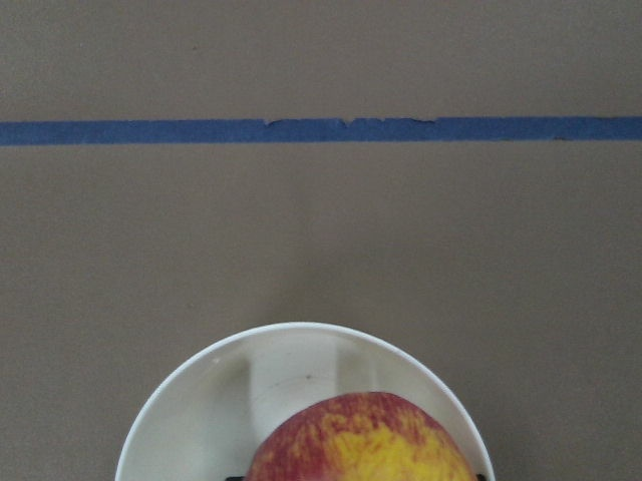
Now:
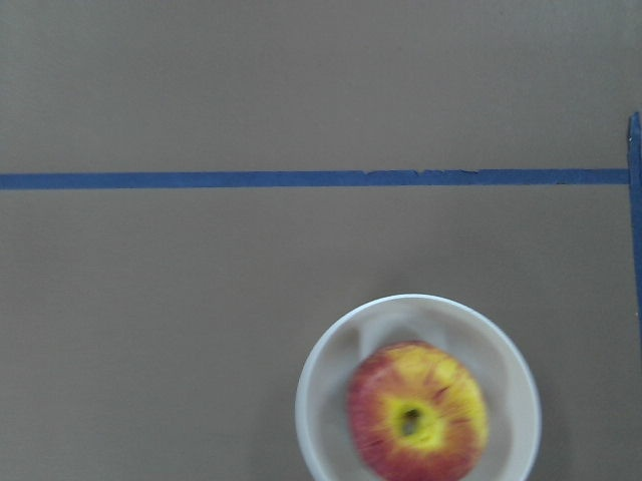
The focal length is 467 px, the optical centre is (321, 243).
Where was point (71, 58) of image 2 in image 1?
out of view
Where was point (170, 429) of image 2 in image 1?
out of view
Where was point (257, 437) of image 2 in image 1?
out of view
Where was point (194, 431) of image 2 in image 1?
out of view
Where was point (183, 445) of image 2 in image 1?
out of view
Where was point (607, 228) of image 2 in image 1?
[521, 232]
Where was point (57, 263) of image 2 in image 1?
out of view
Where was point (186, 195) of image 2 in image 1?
out of view
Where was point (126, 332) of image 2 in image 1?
out of view
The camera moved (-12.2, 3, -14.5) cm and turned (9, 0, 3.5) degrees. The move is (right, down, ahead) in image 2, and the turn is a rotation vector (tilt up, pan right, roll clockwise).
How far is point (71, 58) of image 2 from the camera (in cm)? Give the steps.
In image 1: out of view, so can't triangulate
Estimated depth ≈ 35.1 cm
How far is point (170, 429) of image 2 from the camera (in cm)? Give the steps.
In image 1: out of view, so can't triangulate
Estimated depth ≈ 31.2 cm
